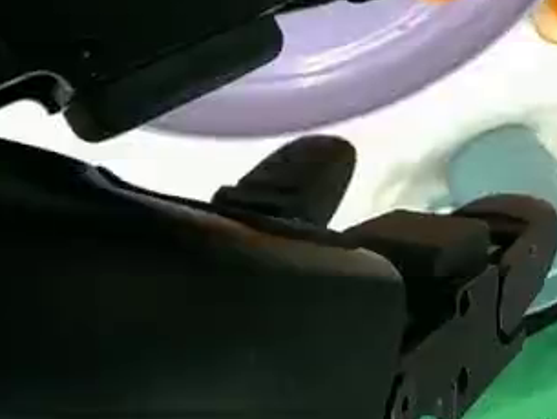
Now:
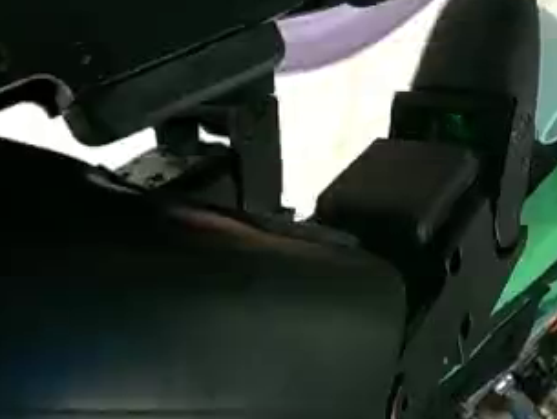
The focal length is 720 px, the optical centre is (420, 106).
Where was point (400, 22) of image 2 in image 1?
[350, 115]
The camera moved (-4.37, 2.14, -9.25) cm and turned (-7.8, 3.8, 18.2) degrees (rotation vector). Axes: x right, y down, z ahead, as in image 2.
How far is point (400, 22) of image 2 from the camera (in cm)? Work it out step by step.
Match in image 1: (350, 115)
Lens distortion: small
Corrected for the turn = (350, 115) rotated by (7.8, -3.8, -18.2) degrees = (292, 47)
Disparity in x = 292 − 400 = -108 px
Pixels from centre = 292 − 420 = -128 px
Depth = (focal length × move right − pixels from centre × move ahead) ÷ disparity = (720 × (-4.37) − (-128) × (-9.25)) ÷ (-108) = (-3146.4 − 1184) ÷ (-108) = -4330.4 ÷ (-108) = 40.1 cm
